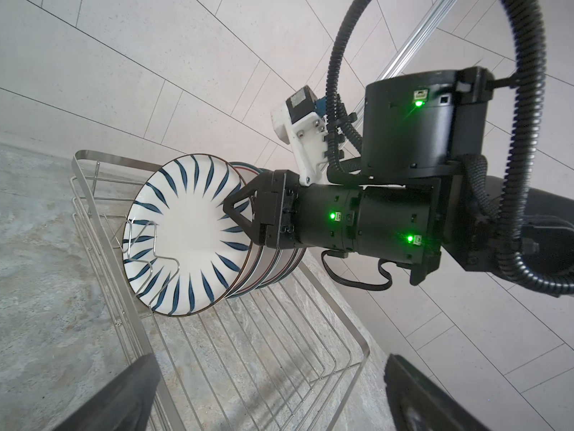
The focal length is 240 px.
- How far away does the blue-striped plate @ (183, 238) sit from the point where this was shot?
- The camera is 31.3 cm from the blue-striped plate @ (183, 238).
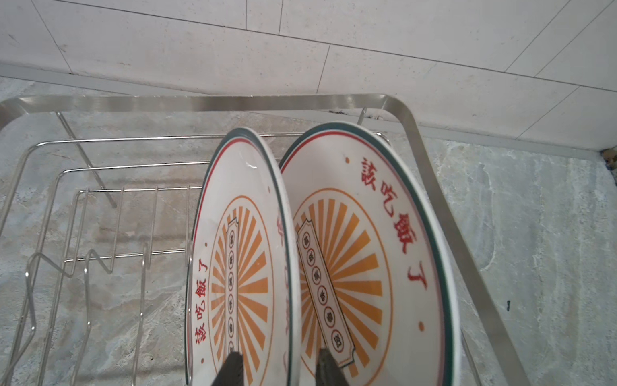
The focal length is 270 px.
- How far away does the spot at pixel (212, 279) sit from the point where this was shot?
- The camera is 17.9 cm from the spot at pixel (212, 279).
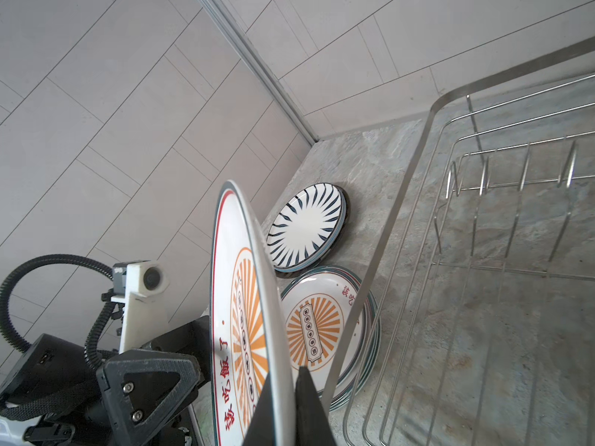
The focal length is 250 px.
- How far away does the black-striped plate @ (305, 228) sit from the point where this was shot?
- The camera is 52.9 cm from the black-striped plate @ (305, 228).
